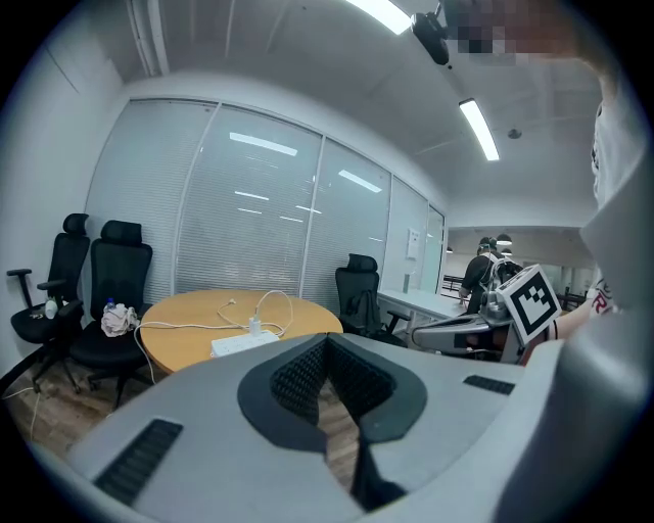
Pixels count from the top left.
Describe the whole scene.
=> A wide-angle camera looks past a grey device with dark textured jaws into a bright office with glass partitions and closed blinds. A round wooden table holds a white power strip and a cable, with black office chairs around it. On the right, a person wearing a backpack stands farther back, near a black-and-white square marker, and part of another person is close to the camera.
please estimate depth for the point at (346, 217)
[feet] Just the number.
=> 5.2
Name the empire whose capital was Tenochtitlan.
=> The Aztec Empire
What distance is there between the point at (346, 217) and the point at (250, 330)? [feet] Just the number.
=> 4.6
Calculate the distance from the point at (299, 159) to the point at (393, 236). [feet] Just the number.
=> 4.9
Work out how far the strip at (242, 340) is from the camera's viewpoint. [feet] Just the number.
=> 1.4
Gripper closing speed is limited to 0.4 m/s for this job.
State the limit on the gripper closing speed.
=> 0.4 m/s
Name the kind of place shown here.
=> An office or meeting room
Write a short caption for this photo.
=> A fisheye view of an office room with a round wooden table, black office chairs and people off to the right.
